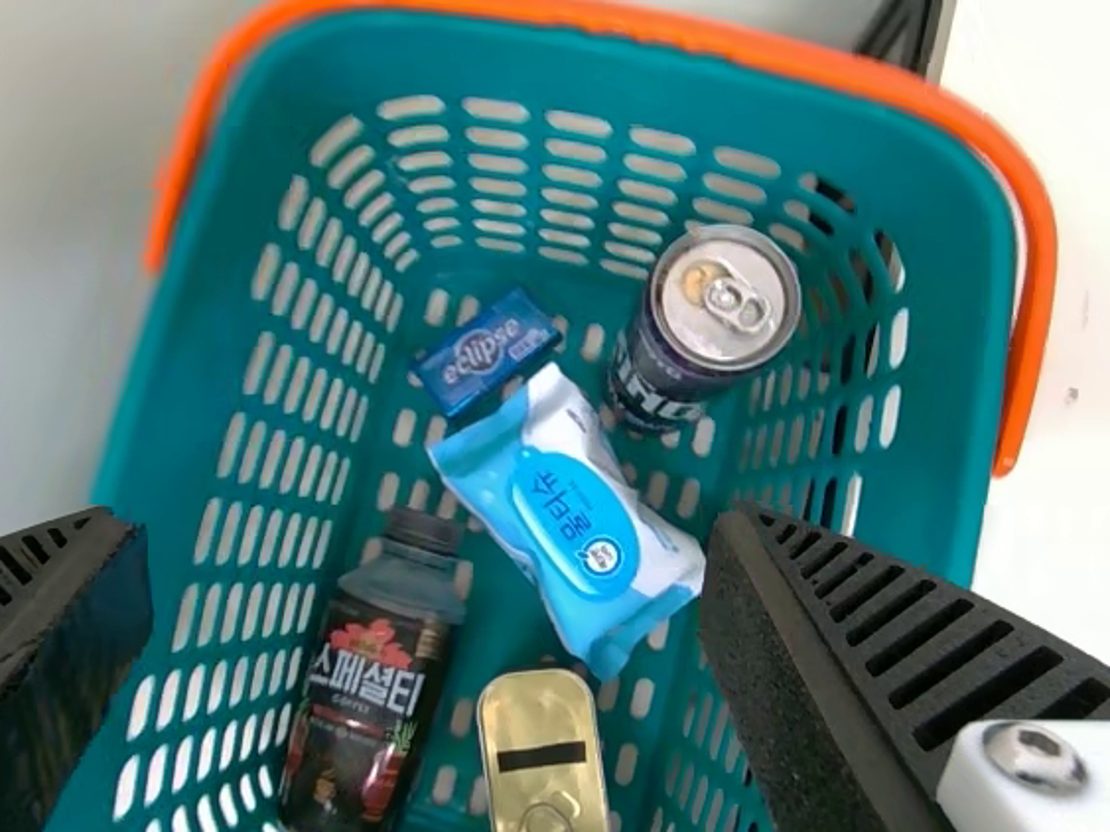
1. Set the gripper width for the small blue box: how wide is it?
Maybe 1.6 inches.
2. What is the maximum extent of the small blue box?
I'd say 3.0 inches.
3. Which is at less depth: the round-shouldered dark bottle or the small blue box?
Going with the round-shouldered dark bottle.
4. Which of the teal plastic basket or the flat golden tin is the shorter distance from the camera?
Going with the teal plastic basket.
